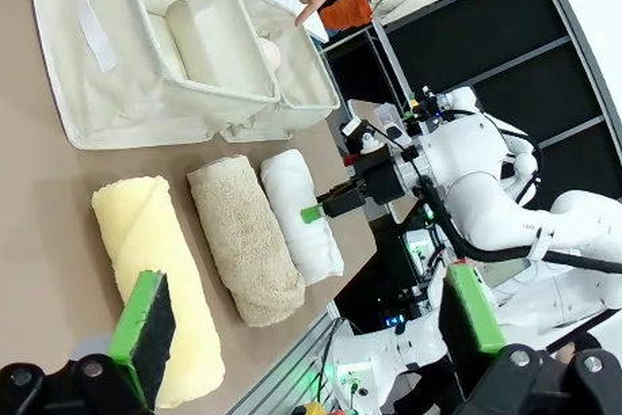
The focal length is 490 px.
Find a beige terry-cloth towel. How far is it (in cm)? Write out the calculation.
Position in the image: (258, 271)
Endpoints: (211, 164), (280, 320)
Size in pixels = sqrt((280 - 211)^2 + (320 - 164)^2) = 171 px
Physical size: about 20.4 cm
Depth = focal length * physical size / size in pixels = 490 * 20.4 / 171 = 58.5 cm
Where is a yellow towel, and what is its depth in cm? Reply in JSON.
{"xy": [141, 231], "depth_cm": 41.8}
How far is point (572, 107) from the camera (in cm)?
380.6
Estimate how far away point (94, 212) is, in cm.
45.1
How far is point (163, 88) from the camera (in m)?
0.435
